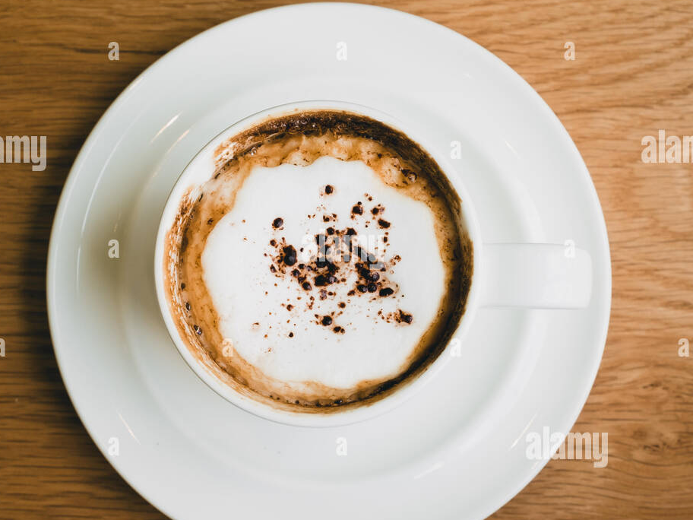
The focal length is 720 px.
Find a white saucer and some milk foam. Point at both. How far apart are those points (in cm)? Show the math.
White saucer: at (399, 446), depth ≈ 21.1 cm
Milk foam: at (270, 293), depth ≈ 20.9 cm
Difference across the image ≈ 5.8 cm
Depth difference = 21.1 − 20.9 = 0.2 cm
Straight-line distance = √(difference across the image² + depth difference²) = √(5.8² + 0.2²) = 5.8 cm
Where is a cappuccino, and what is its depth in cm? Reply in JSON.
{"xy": [319, 261], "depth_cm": 20.9}
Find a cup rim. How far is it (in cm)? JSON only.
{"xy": [355, 411], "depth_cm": 18.5}
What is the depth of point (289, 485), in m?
0.208
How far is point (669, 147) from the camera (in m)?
0.236
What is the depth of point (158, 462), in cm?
20.6
